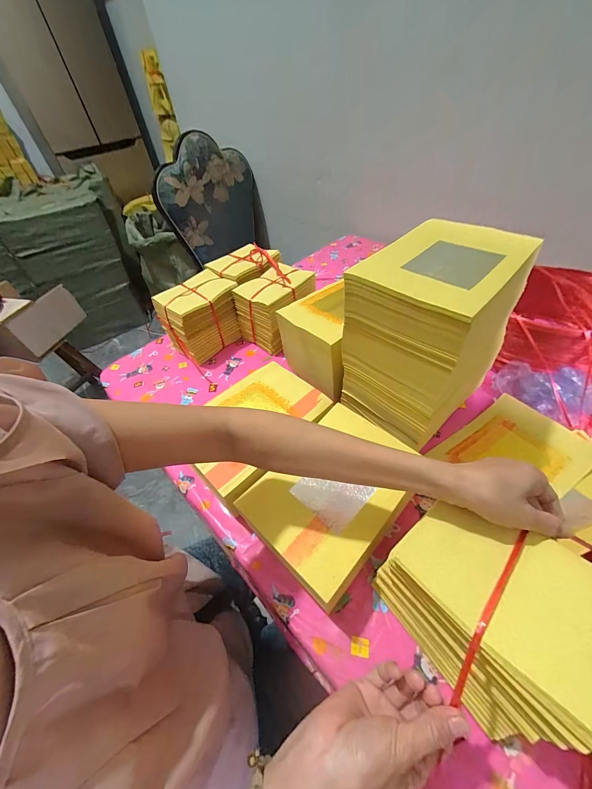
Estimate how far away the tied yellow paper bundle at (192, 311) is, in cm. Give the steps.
Endpoints: (161, 325), (237, 284)
Actual span ~ 21.4 cm
Span in the image = sqrt((237 - 161)**2 + (325 - 284)**2) = 86 px
Focal length ~ 290 px
Depth = focal length * actual span / span in the image = 290 * 21.4 / 86 = 72.2 cm
